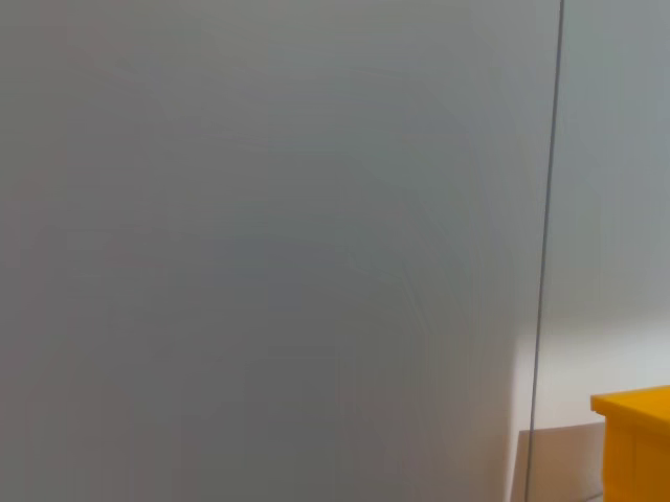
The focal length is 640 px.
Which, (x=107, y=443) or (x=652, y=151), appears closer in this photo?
(x=107, y=443)

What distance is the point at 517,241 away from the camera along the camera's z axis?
0.470 meters

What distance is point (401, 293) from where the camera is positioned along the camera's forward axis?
0.410 meters

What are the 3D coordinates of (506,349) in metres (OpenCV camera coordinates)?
(0.131, 0.071, 0.472)

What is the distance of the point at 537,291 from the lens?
0.488 meters

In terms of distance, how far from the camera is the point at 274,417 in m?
0.372

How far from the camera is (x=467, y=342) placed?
17.61 inches

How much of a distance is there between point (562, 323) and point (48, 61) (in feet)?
1.337

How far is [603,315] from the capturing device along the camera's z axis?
1.783ft

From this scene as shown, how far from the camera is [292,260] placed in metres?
0.367

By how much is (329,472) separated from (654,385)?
1.230 feet

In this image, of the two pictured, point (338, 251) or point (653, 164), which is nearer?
point (338, 251)

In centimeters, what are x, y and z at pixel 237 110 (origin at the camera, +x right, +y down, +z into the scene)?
(-4.8, -7.7, 34.1)

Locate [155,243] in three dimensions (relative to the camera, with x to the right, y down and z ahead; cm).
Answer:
(-8.8, -0.5, 32.5)

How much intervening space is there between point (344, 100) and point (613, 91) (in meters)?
0.272

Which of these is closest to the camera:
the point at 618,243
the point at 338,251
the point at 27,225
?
the point at 27,225

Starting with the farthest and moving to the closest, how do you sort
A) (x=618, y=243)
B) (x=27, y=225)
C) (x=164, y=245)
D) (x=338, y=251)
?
(x=618, y=243) > (x=338, y=251) > (x=164, y=245) > (x=27, y=225)

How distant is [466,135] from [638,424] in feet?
0.708

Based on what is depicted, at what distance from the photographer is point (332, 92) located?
371 millimetres

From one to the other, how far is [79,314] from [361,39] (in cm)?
22.0

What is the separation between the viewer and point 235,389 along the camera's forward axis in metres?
0.358

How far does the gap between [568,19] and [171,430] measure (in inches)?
15.92

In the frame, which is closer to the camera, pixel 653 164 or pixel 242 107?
pixel 242 107
